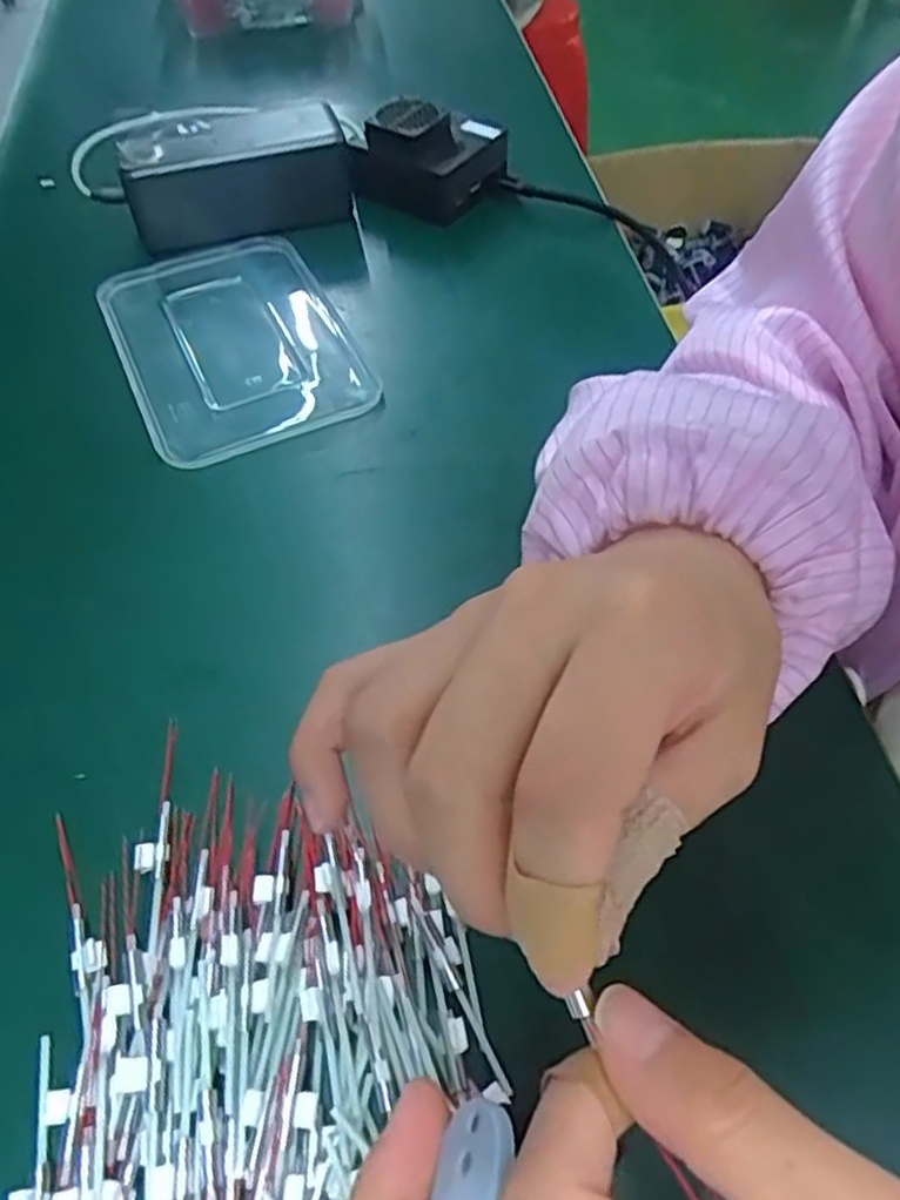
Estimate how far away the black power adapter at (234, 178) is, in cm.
49.8
